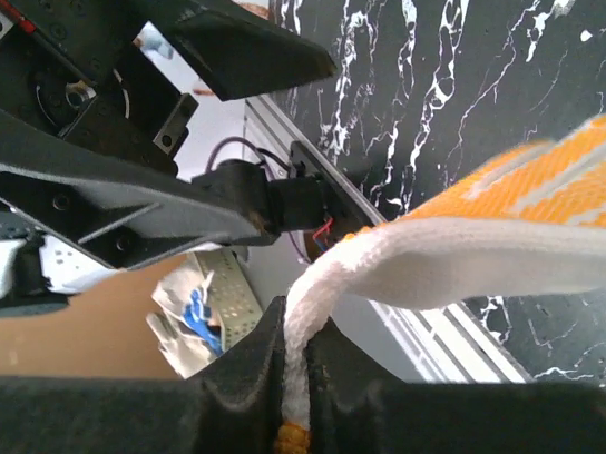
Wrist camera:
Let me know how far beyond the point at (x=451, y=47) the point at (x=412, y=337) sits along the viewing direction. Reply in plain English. Close to 8.4 centimetres.
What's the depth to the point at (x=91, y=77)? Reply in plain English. I'd estimate 18.5 centimetres.
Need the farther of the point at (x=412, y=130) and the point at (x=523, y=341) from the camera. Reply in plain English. The point at (x=412, y=130) is deeper.
